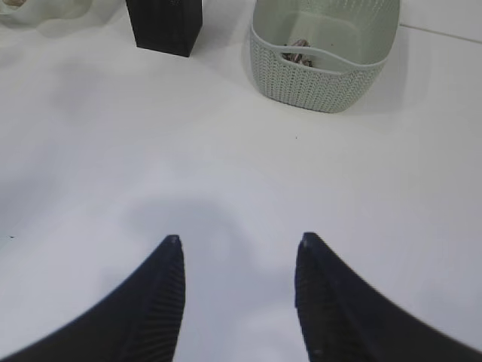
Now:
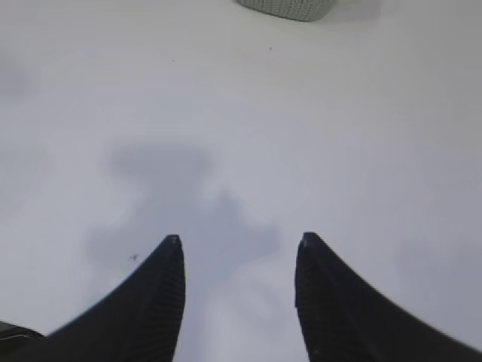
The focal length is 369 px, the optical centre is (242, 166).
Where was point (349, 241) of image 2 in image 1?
hidden
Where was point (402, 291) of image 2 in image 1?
out of view
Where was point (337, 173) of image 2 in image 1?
[371, 270]
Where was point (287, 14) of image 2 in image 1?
[313, 106]
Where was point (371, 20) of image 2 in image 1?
[397, 111]
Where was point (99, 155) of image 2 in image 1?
[127, 245]
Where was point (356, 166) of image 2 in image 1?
[390, 262]
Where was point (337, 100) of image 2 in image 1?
[366, 190]
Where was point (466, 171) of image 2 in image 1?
out of view
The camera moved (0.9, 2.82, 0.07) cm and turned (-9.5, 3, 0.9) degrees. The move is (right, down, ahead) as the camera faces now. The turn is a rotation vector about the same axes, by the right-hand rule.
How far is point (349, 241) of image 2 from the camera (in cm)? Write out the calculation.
In image 1: hidden, so can't triangulate
Estimated depth ~ 33.8 cm
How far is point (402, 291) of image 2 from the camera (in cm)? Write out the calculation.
In image 1: out of view, so can't triangulate
Estimated depth ~ 32.6 cm
